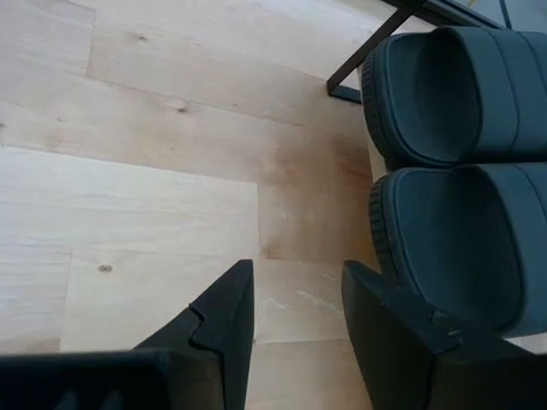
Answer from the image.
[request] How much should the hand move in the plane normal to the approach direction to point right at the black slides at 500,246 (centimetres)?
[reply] right by 10.5 centimeters and down by 2.3 centimeters
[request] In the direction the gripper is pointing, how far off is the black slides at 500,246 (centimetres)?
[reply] 6.6 centimeters
